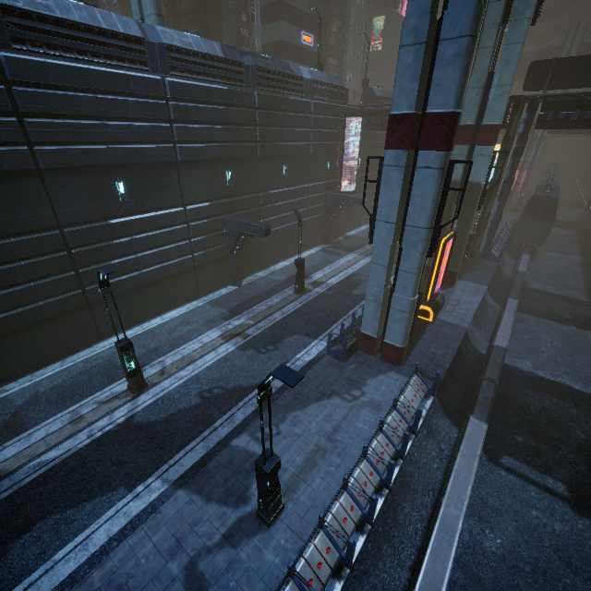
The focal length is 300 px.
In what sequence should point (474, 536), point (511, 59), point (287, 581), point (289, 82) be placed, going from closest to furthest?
point (287, 581) → point (474, 536) → point (511, 59) → point (289, 82)

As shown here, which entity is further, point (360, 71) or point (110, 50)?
point (360, 71)

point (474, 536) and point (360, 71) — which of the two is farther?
point (360, 71)

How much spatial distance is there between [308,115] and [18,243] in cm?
1986

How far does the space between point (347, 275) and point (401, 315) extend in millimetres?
10628

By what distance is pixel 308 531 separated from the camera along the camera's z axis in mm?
8078

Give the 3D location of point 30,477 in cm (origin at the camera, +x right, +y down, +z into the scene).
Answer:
(-835, 573, 929)

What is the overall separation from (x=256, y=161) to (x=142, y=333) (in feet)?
43.3

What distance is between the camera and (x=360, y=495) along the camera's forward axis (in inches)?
332

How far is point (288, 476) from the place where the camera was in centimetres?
937

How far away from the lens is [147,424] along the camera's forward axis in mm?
11039

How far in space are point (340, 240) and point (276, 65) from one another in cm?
1586

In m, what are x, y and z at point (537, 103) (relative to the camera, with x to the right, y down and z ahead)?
(18.21, -14.40, 22.20)

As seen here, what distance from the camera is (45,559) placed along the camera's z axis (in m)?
7.51

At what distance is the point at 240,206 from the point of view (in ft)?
65.2

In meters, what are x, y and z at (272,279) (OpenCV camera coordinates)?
(-1.71, -1.22, 22.33)

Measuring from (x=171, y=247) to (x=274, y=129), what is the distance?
10.8m

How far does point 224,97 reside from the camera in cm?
1664

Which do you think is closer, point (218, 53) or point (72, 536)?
point (72, 536)

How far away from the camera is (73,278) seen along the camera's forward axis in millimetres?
13461

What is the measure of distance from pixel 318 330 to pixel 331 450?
23.5 ft

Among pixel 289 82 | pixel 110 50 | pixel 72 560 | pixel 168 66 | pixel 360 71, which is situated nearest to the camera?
pixel 72 560

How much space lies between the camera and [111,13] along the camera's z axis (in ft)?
41.2
